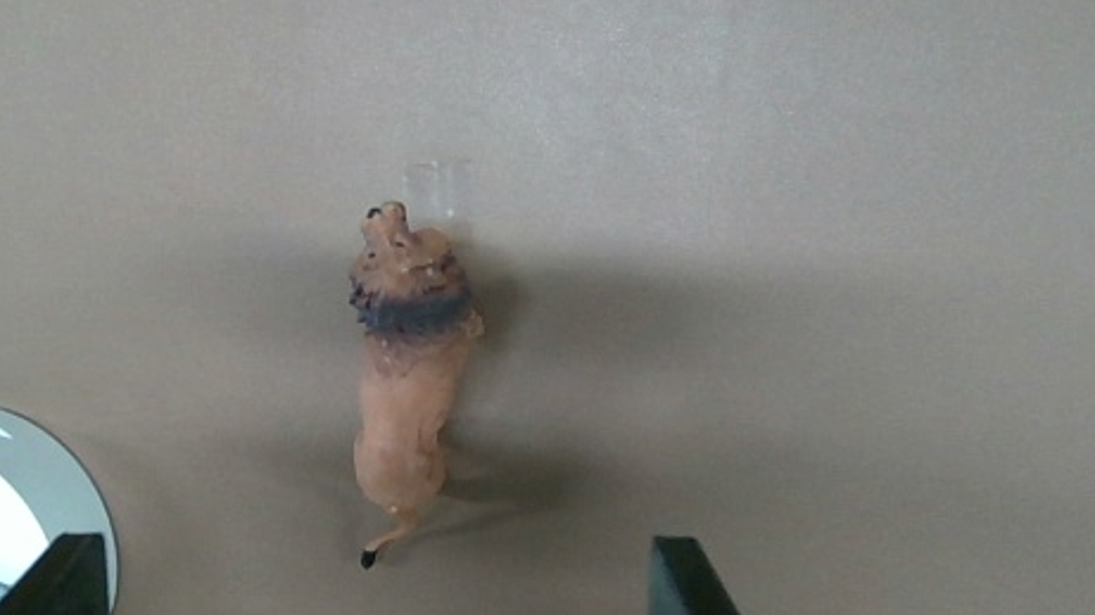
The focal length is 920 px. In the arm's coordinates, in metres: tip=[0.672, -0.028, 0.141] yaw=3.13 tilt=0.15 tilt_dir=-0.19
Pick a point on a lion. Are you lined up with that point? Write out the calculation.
Lion: at (414, 300)
Where the gripper would land: (458, 398)
Error right in the picture ≈ -0.006 m
Error up in the picture ≈ 0.033 m
Picture right, in the arm's axes = (cos(yaw), sin(yaw)) = (cos(3.13), sin(3.13)) = (-1.000, 0.012)
Picture up, in the arm's axes = (-sin(yaw), cos(yaw)) = (-0.012, -1.000)
Move = error right · picture right + error up · picture up = -0.006 · (-1.000, 0.012) + 0.033 · (-0.012, -1.000) = (0.006, -0.033) m
Target = tip + move = (0.672, -0.028) + (0.006, -0.033) = (0.678, -0.061) m
Distance to move = √(0.006² + (-0.033)²) = 0.034 m
Lined up (within 0.02 m)? 0.034 ≥ 0.02, so no
